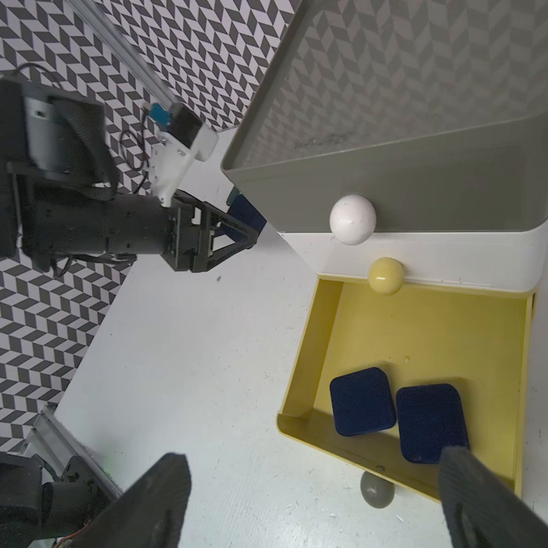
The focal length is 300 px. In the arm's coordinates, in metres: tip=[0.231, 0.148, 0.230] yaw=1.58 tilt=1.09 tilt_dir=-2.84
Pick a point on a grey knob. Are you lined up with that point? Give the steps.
Grey knob: pixel (376, 489)
Going straight down, the gripper lands at: (428, 480)
Error right in the image ≈ -0.037 m
Error up in the image ≈ -0.007 m
Image right, in the arm's axes = (cos(yaw), sin(yaw)) = (cos(1.58), sin(1.58)) = (-0.009, 1.000)
Image up, in the arm's axes = (-sin(yaw), cos(yaw)) = (-1.000, -0.009)
Move = error right × image right + error up × image up = -0.037 × (-0.009, 1.000) + (-0.007) × (-1.000, -0.009) = (0.007, -0.037) m
Target = tip + move = (0.231, 0.148) + (0.007, -0.037) = (0.238, 0.111) m
Length of the move = √(0.007² + (-0.037)²) = 0.038 m
Lined up (within 0.02 m)? 0.038 ≥ 0.02, so no
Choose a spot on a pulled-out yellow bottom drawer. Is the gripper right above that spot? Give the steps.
Pulled-out yellow bottom drawer: pixel (434, 335)
Going straight down, the gripper lands at: (428, 480)
Error right in the image ≈ 0.030 m
Error up in the image ≈ 0.115 m
Image right, in the arm's axes = (cos(yaw), sin(yaw)) = (cos(1.58), sin(1.58)) = (-0.009, 1.000)
Image up, in the arm's axes = (-sin(yaw), cos(yaw)) = (-1.000, -0.009)
Move = error right × image right + error up × image up = 0.030 × (-0.009, 1.000) + 0.115 × (-1.000, -0.009) = (-0.115, 0.029) m
Target = tip + move = (0.231, 0.148) + (-0.115, 0.029) = (0.116, 0.177) m
Length of the move = √((-0.115)² + 0.029²) = 0.119 m
Lined up (within 0.02 m)? 0.119 ≥ 0.02, so no
